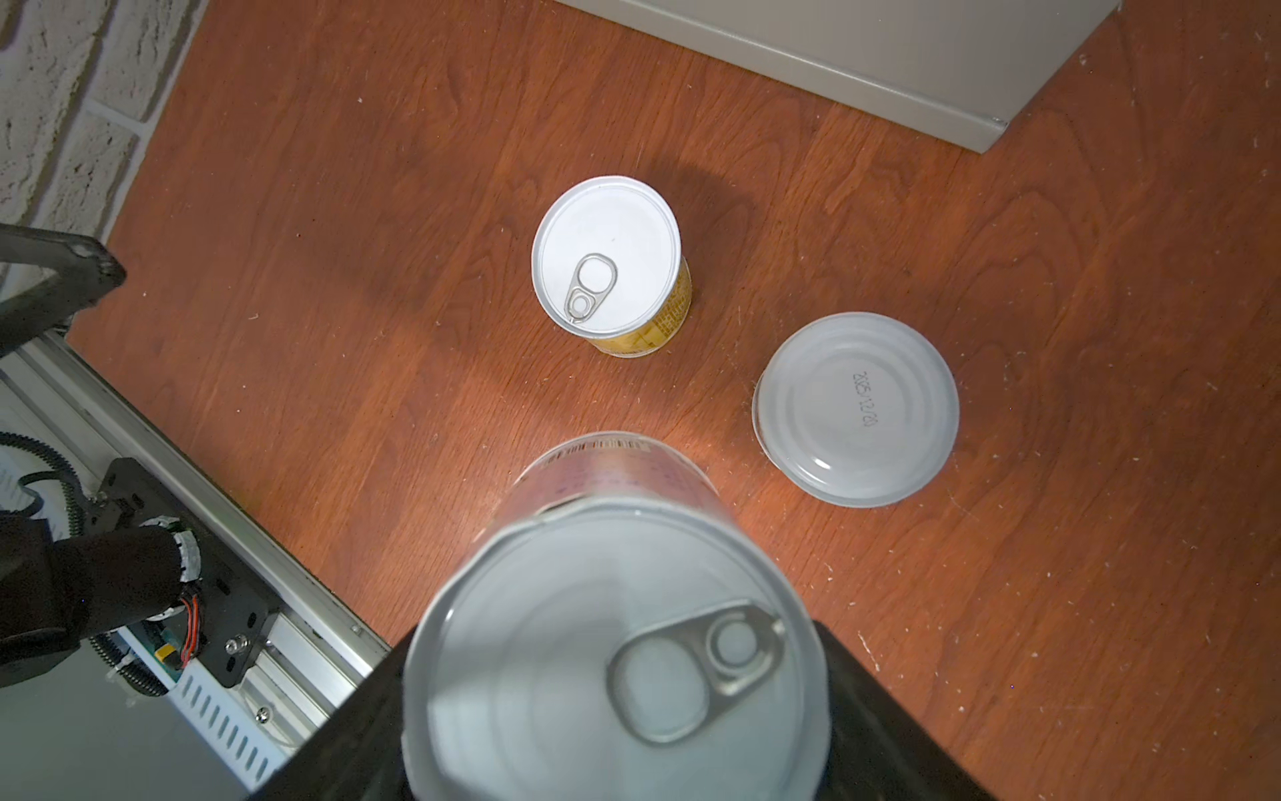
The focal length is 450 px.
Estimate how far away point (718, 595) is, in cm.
7.6
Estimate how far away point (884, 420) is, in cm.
18.4
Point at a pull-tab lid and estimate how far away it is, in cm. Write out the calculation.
Position in the image: (607, 240)
Endpoints: (606, 176), (606, 338)
Size in pixels = 338 − 176 = 162 px
Actual size ≈ 7.4 cm
Distance = focal length × actual size / size in pixels = 450 × 7.4 / 162 = 20.6 cm
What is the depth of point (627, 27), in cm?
29.0
